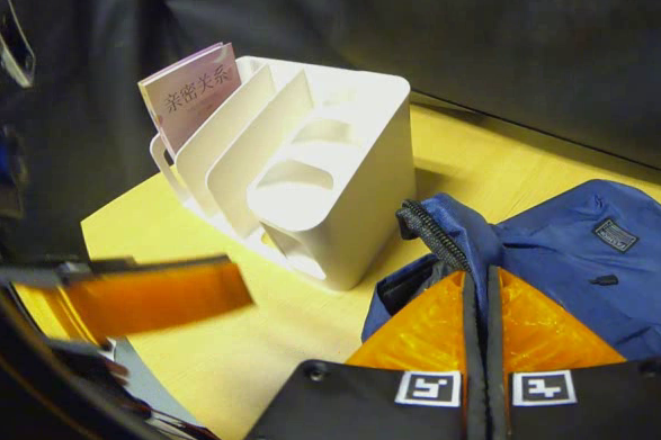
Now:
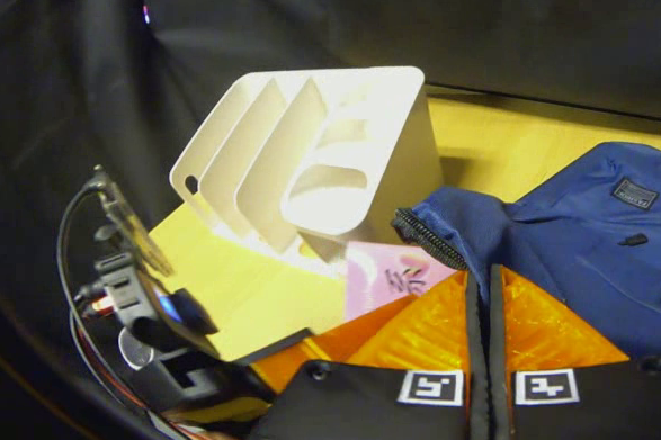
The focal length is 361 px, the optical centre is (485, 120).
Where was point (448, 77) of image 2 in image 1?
[440, 90]
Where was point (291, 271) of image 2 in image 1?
[251, 257]
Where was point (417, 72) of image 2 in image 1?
[403, 83]
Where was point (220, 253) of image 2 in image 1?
[186, 227]
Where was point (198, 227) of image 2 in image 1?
[170, 199]
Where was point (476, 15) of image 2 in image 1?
[477, 33]
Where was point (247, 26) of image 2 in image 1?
[255, 8]
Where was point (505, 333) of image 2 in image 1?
on the gripper
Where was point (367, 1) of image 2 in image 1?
[373, 3]
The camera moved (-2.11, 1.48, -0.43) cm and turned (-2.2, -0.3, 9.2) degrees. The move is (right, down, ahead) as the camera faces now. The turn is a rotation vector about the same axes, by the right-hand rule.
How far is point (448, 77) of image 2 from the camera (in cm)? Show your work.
Match in image 1: (440, 90)
Lens distortion: too large to triangulate
Depth by eye ≈ 63.2 cm
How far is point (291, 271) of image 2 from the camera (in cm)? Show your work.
Match in image 1: (251, 257)
Lens distortion: too large to triangulate
Depth by eye ≈ 38.1 cm
